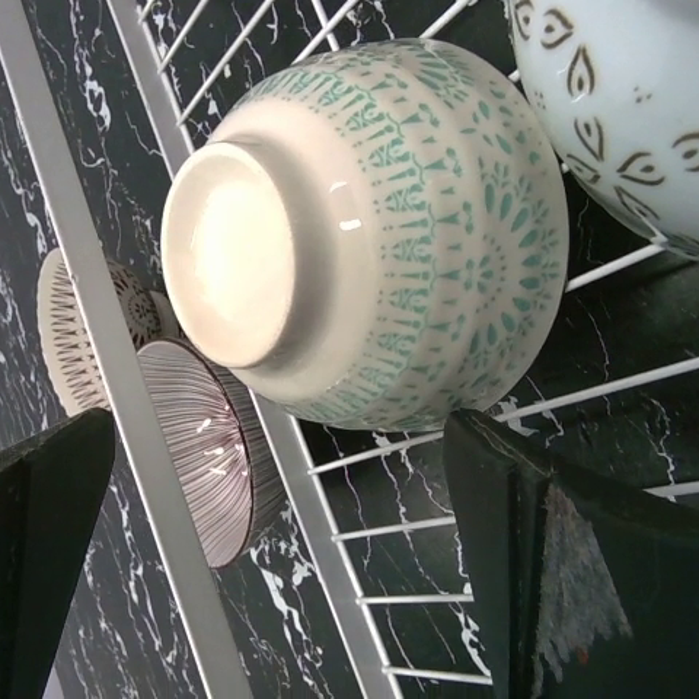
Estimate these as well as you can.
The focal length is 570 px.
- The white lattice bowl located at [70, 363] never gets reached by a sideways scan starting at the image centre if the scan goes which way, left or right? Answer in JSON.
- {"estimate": "right"}
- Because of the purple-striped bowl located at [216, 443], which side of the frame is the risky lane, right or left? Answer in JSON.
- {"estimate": "left"}
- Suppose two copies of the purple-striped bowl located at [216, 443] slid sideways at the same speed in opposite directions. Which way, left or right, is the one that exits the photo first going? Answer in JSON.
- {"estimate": "left"}
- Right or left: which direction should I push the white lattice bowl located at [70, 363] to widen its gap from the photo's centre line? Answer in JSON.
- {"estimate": "left"}
